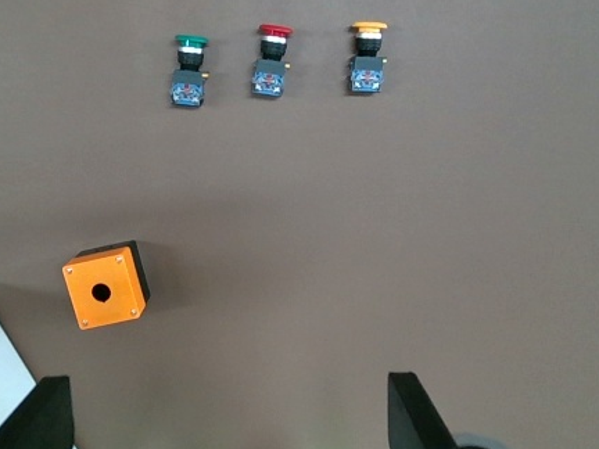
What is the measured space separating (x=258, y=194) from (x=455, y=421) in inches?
15.74

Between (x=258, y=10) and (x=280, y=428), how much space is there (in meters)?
0.529

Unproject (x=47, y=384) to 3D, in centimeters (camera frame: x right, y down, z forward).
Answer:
(-6.6, 4.2, 14.0)

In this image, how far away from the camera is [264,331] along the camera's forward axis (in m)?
0.689

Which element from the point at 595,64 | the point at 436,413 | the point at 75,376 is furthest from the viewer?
the point at 75,376

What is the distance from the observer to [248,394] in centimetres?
70.8

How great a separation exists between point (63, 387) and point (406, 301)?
1.911 feet

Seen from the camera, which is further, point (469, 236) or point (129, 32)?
point (469, 236)

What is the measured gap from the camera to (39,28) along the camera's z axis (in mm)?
583

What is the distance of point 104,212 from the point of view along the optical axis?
0.639 meters

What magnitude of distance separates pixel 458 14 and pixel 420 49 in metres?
0.057

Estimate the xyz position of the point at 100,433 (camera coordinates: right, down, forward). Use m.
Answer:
(-0.263, 0.275, 0.708)

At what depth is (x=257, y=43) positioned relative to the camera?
23.79 inches

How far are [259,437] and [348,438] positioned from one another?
0.117 metres

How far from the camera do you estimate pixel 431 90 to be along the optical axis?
2.067ft

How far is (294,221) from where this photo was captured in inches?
25.86

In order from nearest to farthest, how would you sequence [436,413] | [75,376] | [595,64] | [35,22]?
1. [436,413]
2. [35,22]
3. [595,64]
4. [75,376]

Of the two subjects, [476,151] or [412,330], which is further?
[412,330]

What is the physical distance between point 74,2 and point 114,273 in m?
0.313

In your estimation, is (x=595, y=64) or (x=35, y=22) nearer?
(x=35, y=22)

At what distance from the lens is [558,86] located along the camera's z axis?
63.9 centimetres

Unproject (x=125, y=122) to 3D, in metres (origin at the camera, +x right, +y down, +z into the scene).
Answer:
(-0.206, -0.120, 0.615)

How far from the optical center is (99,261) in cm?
59.0
